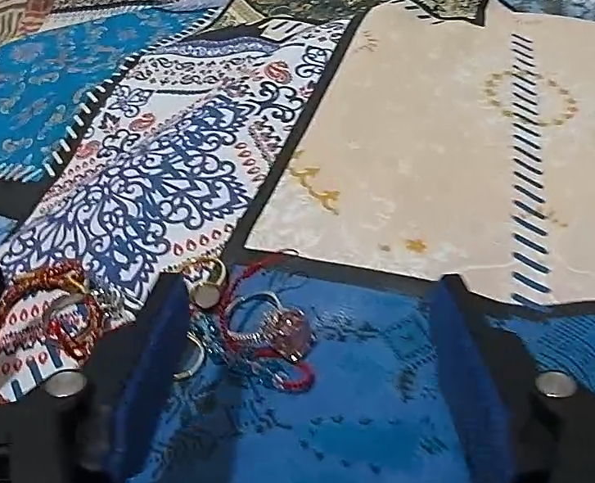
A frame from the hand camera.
Query: Which has the larger distance to the camera, point (90, 182) or point (263, 46)?
Result: point (263, 46)
Query: How far does point (297, 165) lie from the point of view of this shot?
Result: 20.1cm
Query: Compute the depth of point (470, 168) in camera coordinates.
Result: 20.2cm
Query: Figure out whether point (513, 153) or point (109, 300) is nearer the camera.
Result: point (109, 300)
Query: the depth at point (143, 200)?
Result: 19.6cm
Query: Could you work out the distance between point (109, 300) and point (297, 165)?
Result: 9.0cm
Query: Could you tell me how far apart point (513, 153) and point (90, 182) really are?
Result: 18.9cm
